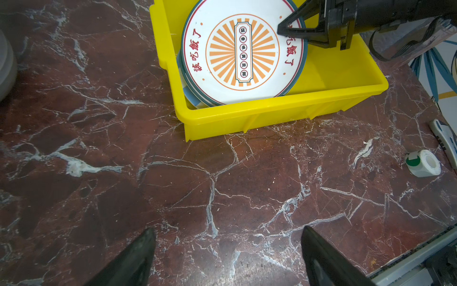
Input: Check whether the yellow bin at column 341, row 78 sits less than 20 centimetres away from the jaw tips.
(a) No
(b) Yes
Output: (a)
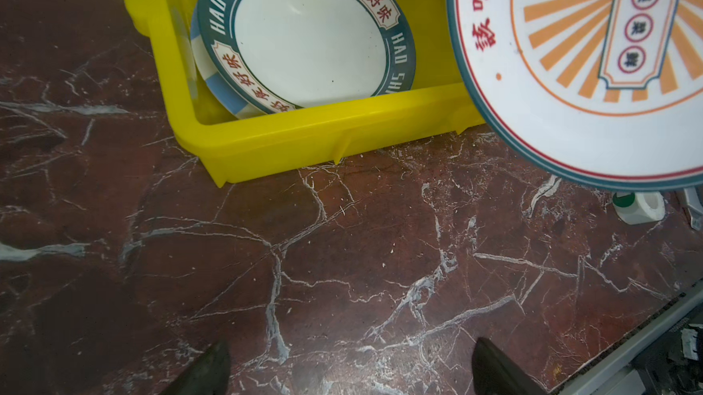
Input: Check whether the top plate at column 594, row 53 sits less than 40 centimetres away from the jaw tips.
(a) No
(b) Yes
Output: (b)
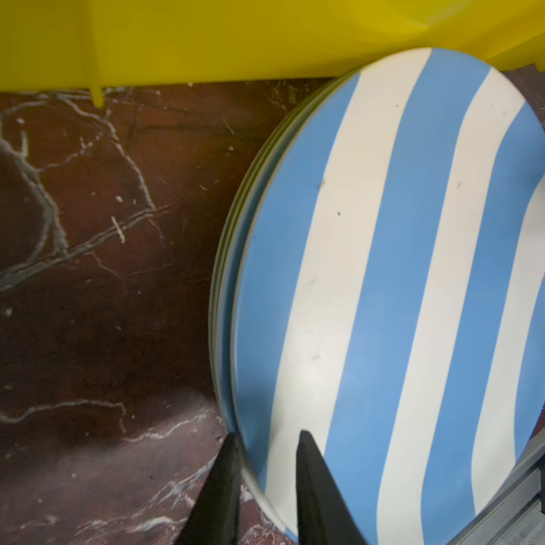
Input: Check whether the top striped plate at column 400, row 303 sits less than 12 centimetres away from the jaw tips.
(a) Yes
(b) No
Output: (a)
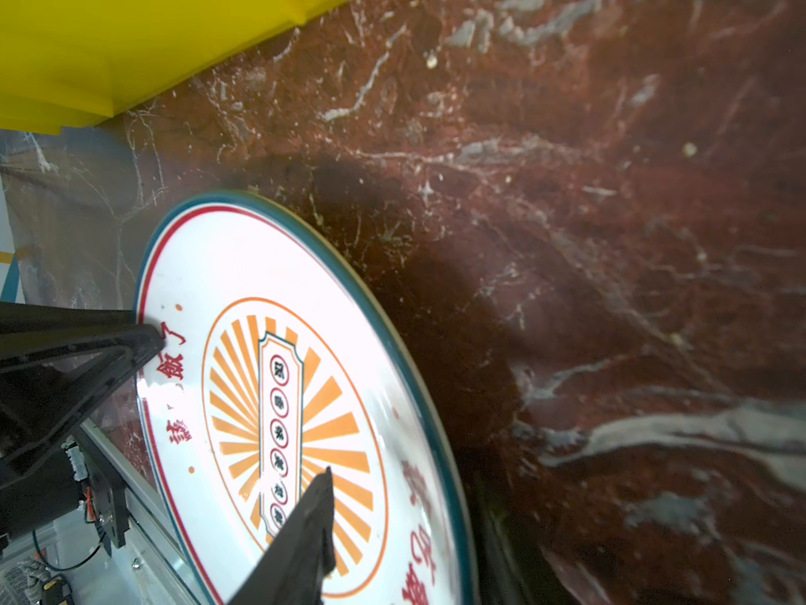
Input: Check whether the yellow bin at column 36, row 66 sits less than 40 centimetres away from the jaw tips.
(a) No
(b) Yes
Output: (b)
